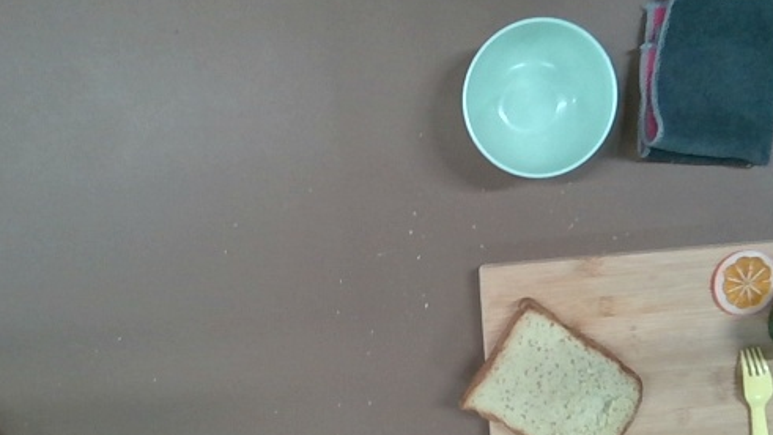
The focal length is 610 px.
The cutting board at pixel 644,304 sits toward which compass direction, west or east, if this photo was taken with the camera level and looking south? west
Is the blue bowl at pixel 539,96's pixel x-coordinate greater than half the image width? yes
